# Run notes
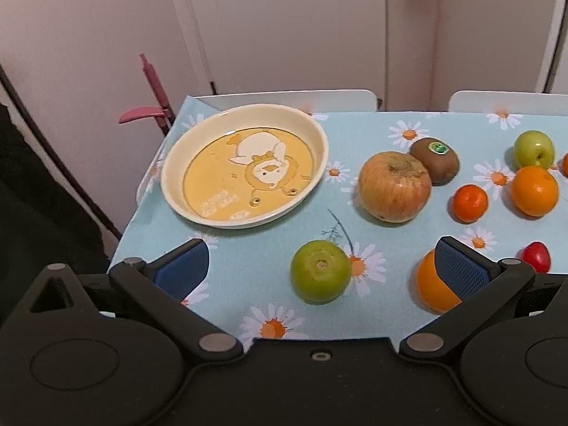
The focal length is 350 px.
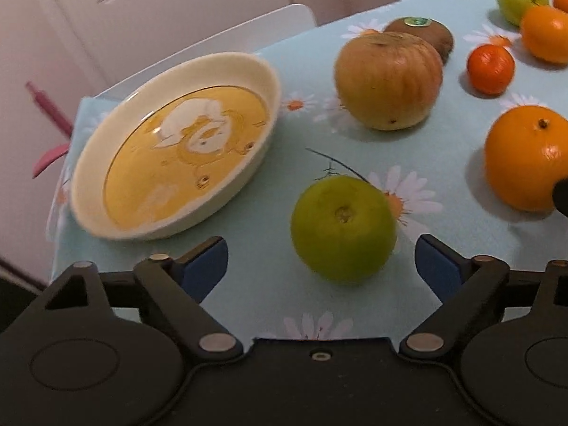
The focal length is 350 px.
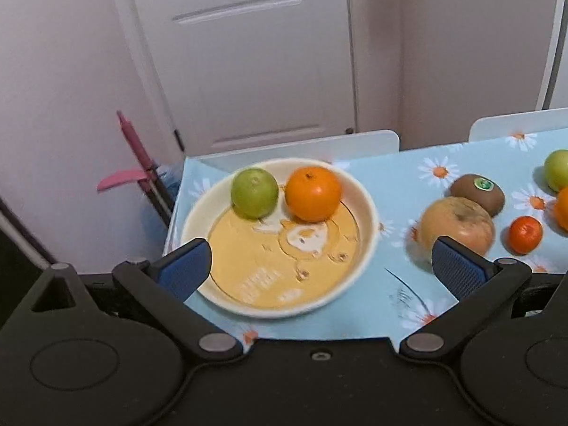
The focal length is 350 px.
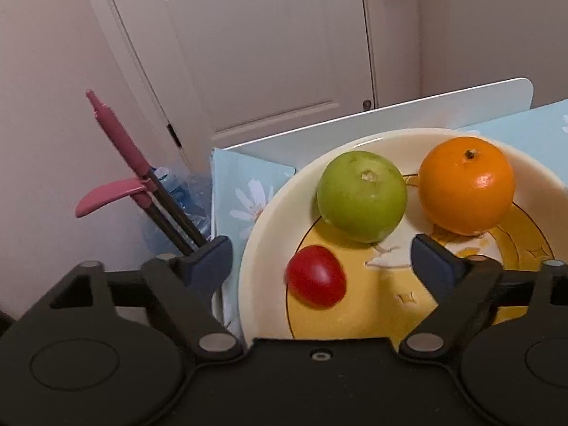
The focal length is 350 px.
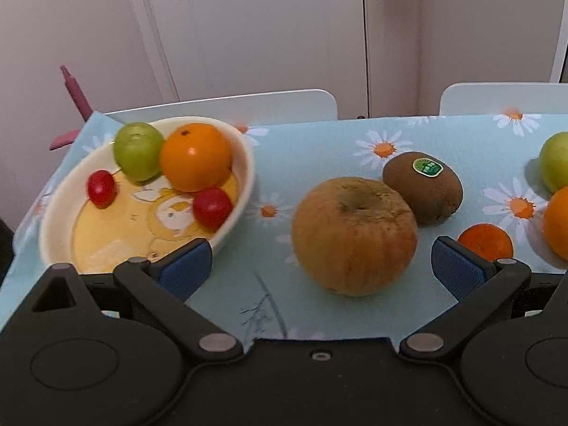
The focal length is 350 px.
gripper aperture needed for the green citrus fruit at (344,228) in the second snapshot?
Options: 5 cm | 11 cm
5 cm

